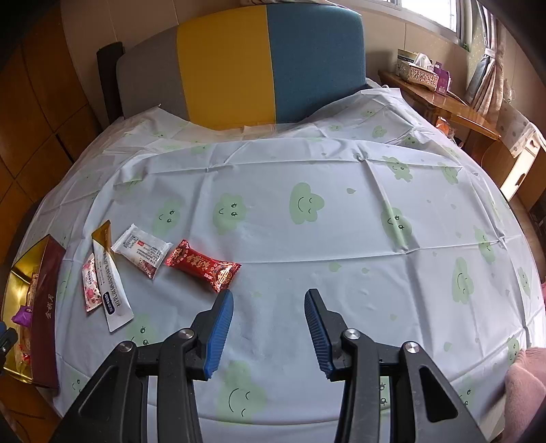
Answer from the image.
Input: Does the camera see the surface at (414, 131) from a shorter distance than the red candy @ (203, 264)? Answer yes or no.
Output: no
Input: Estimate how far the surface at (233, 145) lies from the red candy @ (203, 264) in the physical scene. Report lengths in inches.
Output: 9.4 inches
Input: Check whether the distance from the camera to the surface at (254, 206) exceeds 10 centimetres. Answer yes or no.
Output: yes
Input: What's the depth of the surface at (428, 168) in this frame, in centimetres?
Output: 28.4 centimetres
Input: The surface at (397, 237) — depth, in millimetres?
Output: 221 millimetres
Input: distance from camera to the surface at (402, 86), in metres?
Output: 0.562 metres
